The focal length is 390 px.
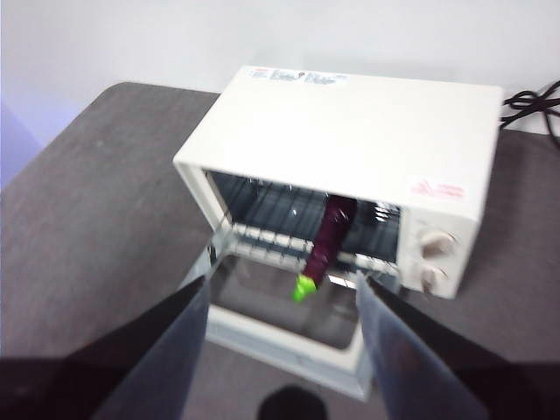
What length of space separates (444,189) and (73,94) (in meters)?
1.129

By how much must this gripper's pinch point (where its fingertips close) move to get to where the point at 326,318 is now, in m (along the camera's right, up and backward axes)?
(0.054, -0.122, -0.423)

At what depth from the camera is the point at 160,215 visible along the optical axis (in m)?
0.713

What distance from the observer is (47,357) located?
57.8cm

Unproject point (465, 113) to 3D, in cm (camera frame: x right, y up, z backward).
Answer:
(20.4, 11.0, -45.4)

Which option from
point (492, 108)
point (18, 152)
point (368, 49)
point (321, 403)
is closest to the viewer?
point (492, 108)

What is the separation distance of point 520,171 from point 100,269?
708mm

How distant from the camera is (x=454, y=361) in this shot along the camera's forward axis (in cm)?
8.0

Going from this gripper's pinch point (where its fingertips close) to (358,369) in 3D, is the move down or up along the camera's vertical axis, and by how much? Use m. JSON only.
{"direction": "down", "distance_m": 0.158}

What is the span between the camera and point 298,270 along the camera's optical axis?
0.595 m

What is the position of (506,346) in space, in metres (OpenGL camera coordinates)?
(0.269, -0.169, -0.487)

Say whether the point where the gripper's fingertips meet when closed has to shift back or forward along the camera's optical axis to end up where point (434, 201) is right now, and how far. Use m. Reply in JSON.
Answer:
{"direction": "forward", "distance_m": 0.265}

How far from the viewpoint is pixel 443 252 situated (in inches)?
16.31

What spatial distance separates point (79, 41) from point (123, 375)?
1102 mm

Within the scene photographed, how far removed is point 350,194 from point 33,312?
54.7cm

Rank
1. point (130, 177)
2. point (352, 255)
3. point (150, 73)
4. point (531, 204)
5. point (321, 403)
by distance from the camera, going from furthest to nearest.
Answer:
point (150, 73) > point (130, 177) > point (531, 204) > point (352, 255) > point (321, 403)

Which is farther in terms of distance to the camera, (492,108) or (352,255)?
(352,255)

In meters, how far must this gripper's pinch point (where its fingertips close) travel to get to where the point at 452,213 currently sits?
0.299

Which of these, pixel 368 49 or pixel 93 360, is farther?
pixel 368 49

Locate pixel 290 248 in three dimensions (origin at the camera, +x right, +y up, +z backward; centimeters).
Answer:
(0.4, -5.8, -57.7)

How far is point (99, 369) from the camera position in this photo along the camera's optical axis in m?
0.065

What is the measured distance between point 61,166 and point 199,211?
369 mm

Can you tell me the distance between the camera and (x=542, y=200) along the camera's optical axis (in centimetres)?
60.2

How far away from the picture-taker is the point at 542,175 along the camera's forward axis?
63.0 cm

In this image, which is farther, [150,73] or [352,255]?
[150,73]

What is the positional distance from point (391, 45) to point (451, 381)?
2.223 ft

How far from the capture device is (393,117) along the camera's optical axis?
1.543ft
